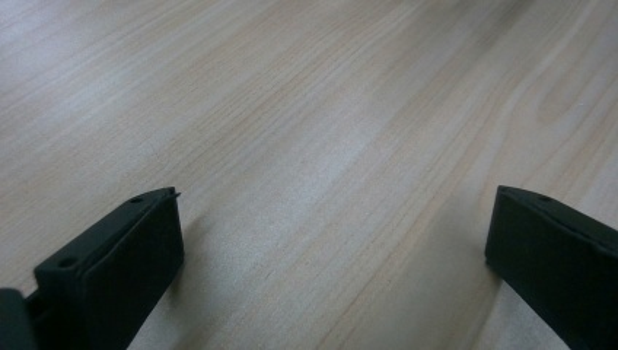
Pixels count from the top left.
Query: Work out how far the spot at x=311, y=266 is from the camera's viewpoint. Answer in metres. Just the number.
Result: 0.101
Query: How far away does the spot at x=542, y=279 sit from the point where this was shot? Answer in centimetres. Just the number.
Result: 7.0
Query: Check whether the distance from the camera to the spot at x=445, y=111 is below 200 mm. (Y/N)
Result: Y
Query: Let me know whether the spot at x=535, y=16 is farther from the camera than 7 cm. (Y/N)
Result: Y
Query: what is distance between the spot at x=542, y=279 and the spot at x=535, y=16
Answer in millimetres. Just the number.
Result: 142
